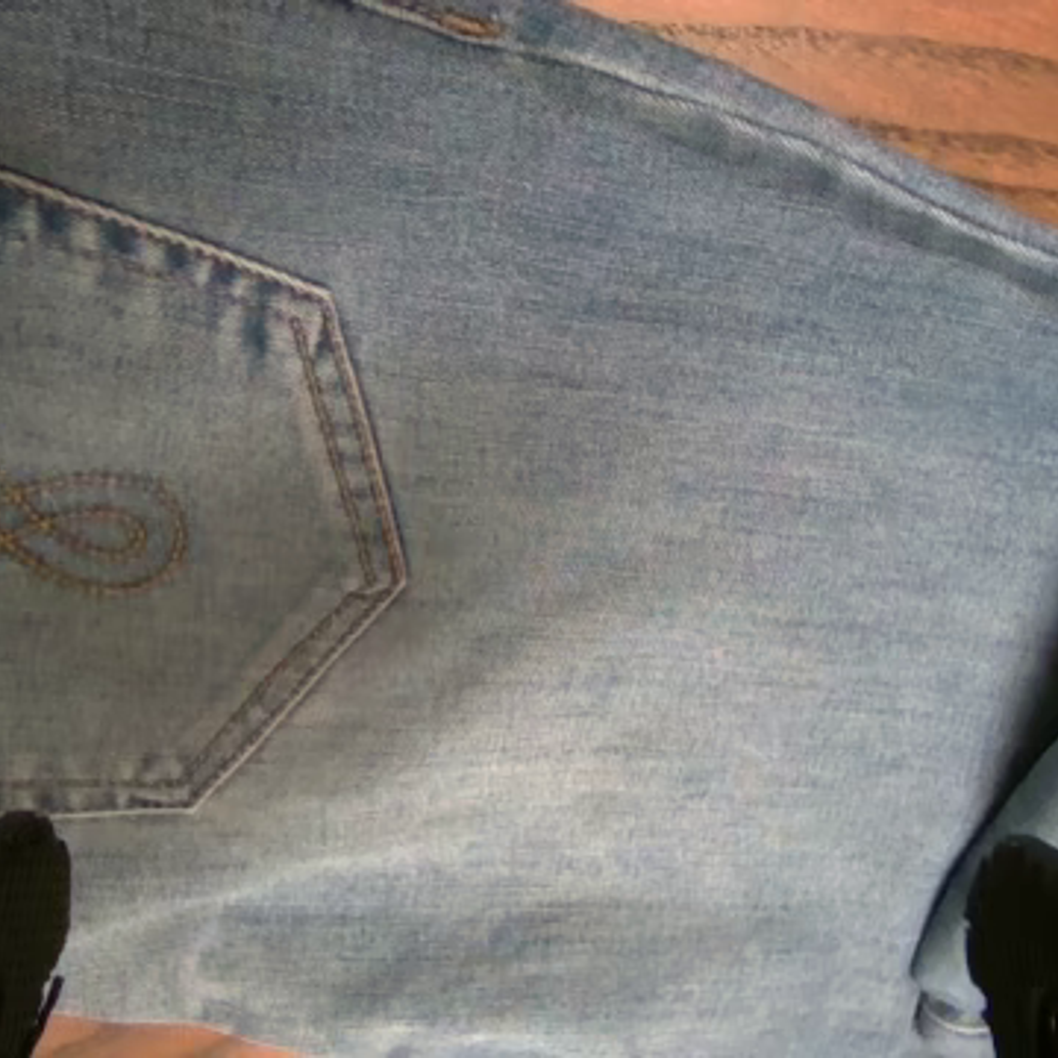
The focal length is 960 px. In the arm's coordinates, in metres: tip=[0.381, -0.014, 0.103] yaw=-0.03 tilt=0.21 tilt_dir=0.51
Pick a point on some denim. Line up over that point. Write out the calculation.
Denim: at (357, 454)
Where the gripper would land: (424, 512)
Offset right in the picture ≈ -0.013 m
Offset up in the picture ≈ 0.014 m
Picture right, in the arm's axes = (cos(yaw), sin(yaw)) = (cos(-0.03), sin(-0.03)) = (1.000, -0.030)
Picture up, in the arm's axes = (-sin(yaw), cos(yaw)) = (0.030, 1.000)
Move = offset right × picture right + offset up × picture up = -0.013 × (1.000, -0.030) + 0.014 × (0.030, 1.000) = (-0.013, 0.014) m
Goal = tip + move = (0.381, -0.014) + (-0.013, 0.014) = (0.368, 0.000) m
Distance to move = √((-0.013)² + 0.014²) = 0.019 m
Already lined up (within 0.02 m)? 0.019 < 0.02, so yes
